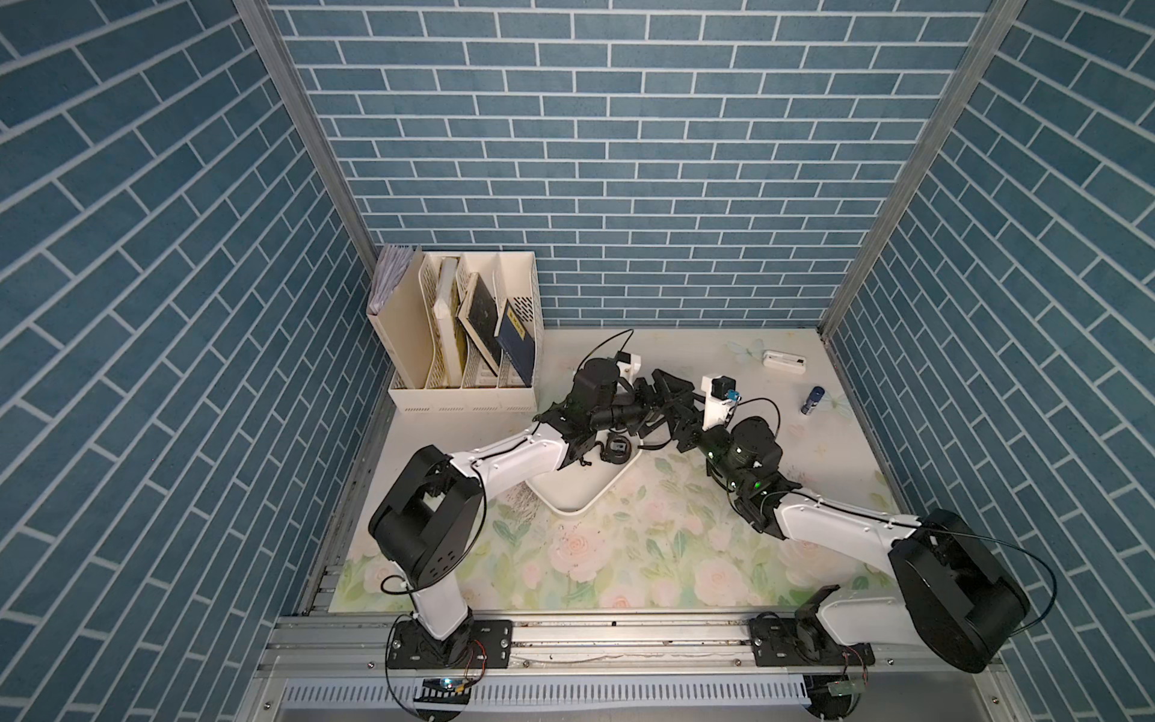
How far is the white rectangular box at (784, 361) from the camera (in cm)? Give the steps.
Edge pixels: (762, 356), (806, 366)
Actual size ≈ 11.5 cm
Apparent size = √((806 - 762)² + (366 - 356)²) = 45 px
Focal length ≈ 440 px
Depth = focal length · actual size / apparent size = 440 · 11.5 / 45 = 112.4 cm
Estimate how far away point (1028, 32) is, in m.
0.693
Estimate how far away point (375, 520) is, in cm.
48.9
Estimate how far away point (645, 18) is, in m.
0.732
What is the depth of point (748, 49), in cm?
76.5
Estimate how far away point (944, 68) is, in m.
0.789
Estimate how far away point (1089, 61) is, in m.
0.604
